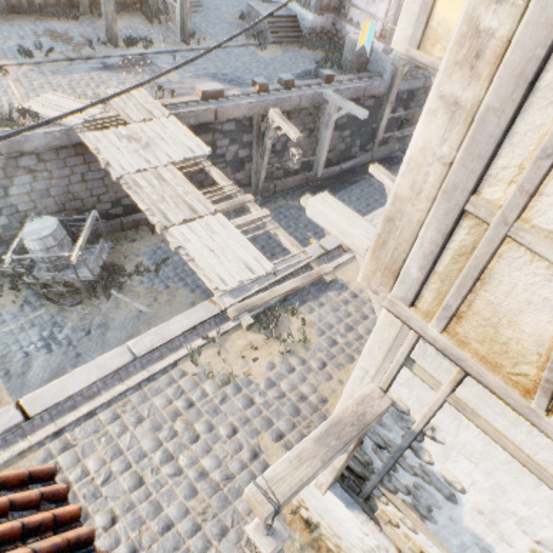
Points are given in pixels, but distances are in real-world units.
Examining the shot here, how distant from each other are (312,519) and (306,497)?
0.40 m

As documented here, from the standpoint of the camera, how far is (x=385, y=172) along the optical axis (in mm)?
12575

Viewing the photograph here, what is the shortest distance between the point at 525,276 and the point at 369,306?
21.4 feet

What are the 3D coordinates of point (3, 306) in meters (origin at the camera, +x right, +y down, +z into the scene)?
(-7.13, 0.81, 11.71)

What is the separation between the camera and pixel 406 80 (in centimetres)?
1785

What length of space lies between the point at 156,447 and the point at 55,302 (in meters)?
7.13

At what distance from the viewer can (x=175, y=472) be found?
6.16 meters

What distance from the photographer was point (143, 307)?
40.5ft

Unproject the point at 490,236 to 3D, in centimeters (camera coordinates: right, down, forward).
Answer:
(118, -21, 258)

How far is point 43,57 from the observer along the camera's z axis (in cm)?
1469

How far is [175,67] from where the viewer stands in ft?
11.2

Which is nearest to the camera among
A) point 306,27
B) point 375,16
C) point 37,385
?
point 37,385

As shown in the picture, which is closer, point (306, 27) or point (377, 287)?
point (377, 287)

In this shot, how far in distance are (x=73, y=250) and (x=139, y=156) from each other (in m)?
3.15

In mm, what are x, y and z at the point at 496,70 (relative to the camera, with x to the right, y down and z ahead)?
(1050, -977, 2285)

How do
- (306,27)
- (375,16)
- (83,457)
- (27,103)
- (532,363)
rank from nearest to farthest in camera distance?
(532,363)
(83,457)
(27,103)
(375,16)
(306,27)

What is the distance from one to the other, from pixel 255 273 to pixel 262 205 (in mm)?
8099

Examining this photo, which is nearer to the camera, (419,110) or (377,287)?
(377,287)

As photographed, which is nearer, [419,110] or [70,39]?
[70,39]

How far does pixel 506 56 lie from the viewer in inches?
86.4

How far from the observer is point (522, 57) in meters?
2.15

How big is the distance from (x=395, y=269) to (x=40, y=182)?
1199 cm

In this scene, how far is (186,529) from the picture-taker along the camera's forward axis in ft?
18.6
